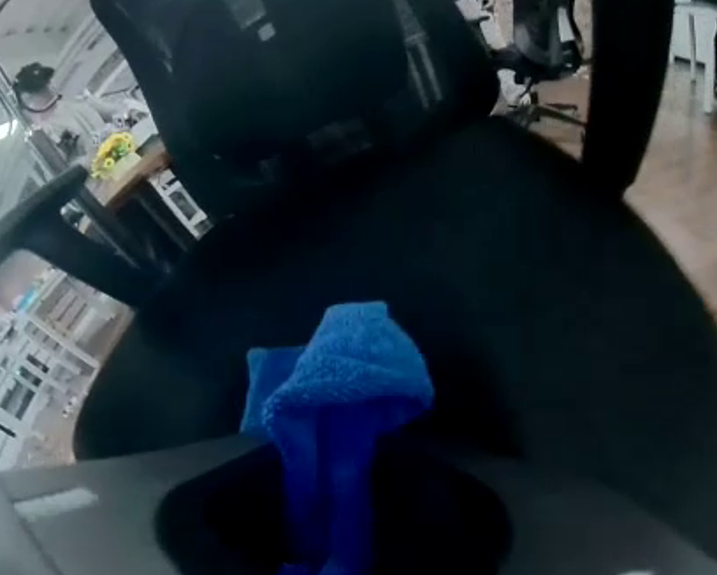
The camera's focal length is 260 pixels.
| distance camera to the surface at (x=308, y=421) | 7.4 centimeters. |
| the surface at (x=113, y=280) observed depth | 28.3 centimeters. |
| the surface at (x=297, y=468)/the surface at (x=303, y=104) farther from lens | The surface at (x=303, y=104). |
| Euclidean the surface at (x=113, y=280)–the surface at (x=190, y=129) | 24.2 centimeters. |
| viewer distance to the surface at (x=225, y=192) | 37.7 centimeters. |
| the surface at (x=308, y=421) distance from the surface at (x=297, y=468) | 1.7 centimeters. |
